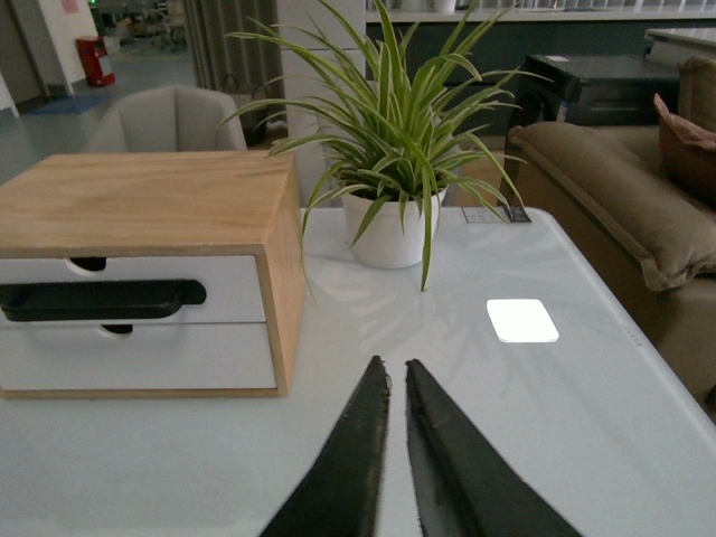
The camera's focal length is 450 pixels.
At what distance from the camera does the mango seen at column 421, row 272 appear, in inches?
not in frame

